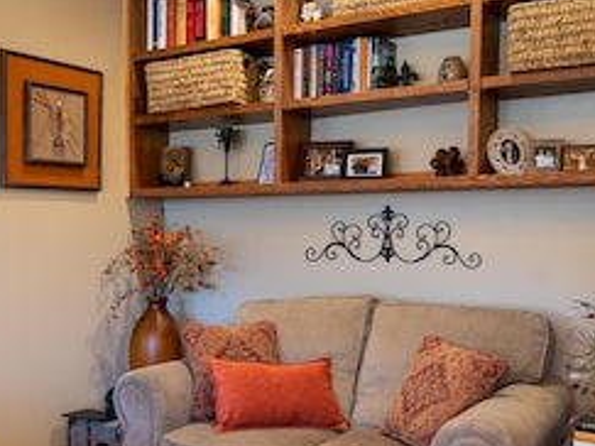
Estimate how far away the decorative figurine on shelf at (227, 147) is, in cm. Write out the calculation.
Endpoints: (228, 124), (228, 184)
True size ≈ 29.1 cm
Size in the image = 184 - 124 = 60 px
Focal length ≈ 750 px
Depth = focal length · true size / size in the image = 750 · 29.1 / 60 = 363.8 cm
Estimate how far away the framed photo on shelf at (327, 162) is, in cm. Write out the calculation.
Endpoints: (301, 148), (353, 148)
True size ≈ 22.9 cm
Size in the image = 353 - 301 = 52 px
Depth = focal length · true size / size in the image = 750 · 22.9 / 52 = 330.3 cm
